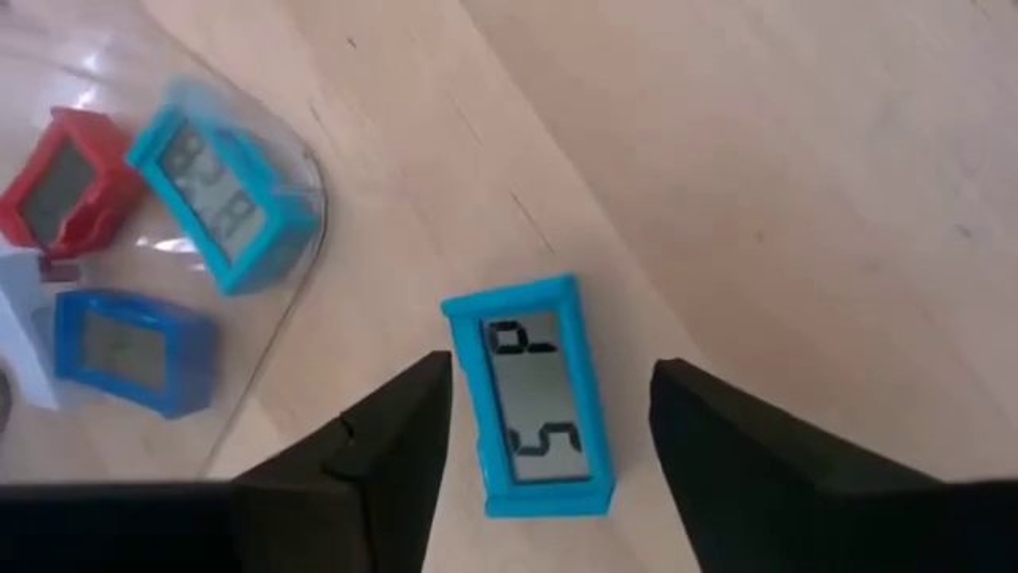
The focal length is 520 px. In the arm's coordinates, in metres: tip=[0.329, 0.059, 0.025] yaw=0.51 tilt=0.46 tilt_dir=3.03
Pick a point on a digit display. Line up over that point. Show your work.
Digit display: at (520, 336)
Going straight down, the gripper lands at: (584, 345)
Gap right in the picture ≈ -0.017 m
Gap up in the picture ≈ 0.002 m
Picture right, in the arm's axes = (cos(yaw), sin(yaw)) = (cos(0.51), sin(0.51)) = (0.873, 0.488)
Picture up, in the arm's axes = (-sin(yaw), cos(yaw)) = (-0.488, 0.873)
Move = gap right · picture right + gap up · picture up = -0.017 · (0.873, 0.488) + 0.002 · (-0.488, 0.873) = (-0.016, -0.007) m
Target = tip + move = (0.329, 0.059) + (-0.016, -0.007) = (0.313, 0.052) m
Length of the move = √((-0.016)² + (-0.007)²) = 0.017 m
Lined up before moving (within 0.02 m)? 0.017 < 0.02, so yes
